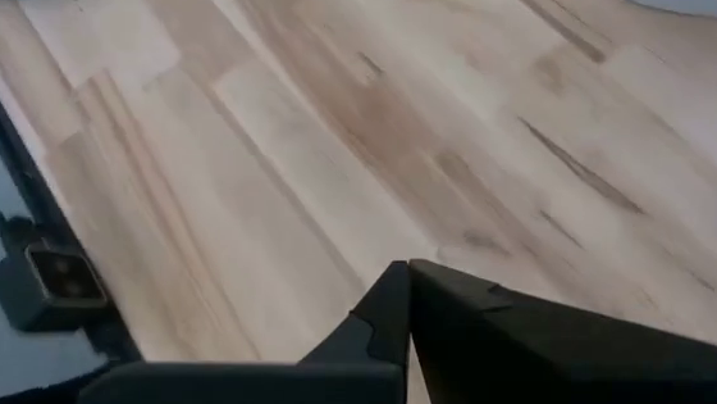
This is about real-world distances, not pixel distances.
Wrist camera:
**Question:** Could you work out the distance between pixel (291, 354) and pixel (473, 87)?
**Answer:** 21.7cm

**Question:** Quick one: depth of pixel (266, 166)?
**Answer:** 29.4cm

**Question:** When you look at this photo, can you tell me which of the two, pixel (652, 318) or pixel (359, 45), is positioned farther away from the camera that took it?
**Answer:** Pixel (359, 45)

**Question:** Please identify which of pixel (146, 40) and pixel (473, 87) is nearest the camera.
**Answer:** Pixel (473, 87)

**Question:** How much distance separates the camera from pixel (291, 354)?
**Answer:** 25.6cm

